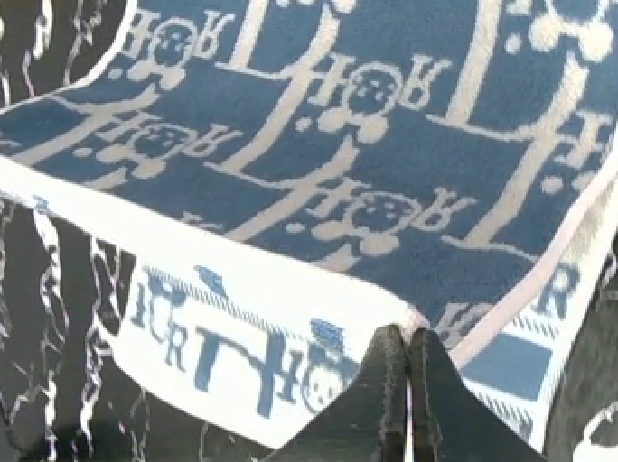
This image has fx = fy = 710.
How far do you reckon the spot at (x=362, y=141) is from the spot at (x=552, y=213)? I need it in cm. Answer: 8.9 cm
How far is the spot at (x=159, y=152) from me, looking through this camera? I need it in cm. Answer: 31.1 cm
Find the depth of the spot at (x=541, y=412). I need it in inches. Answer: 10.9 in
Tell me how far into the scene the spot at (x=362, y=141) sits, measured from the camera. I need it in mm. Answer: 289 mm
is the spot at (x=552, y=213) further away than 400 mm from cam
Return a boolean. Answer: false
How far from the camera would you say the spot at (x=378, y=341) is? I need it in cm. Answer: 13.3 cm
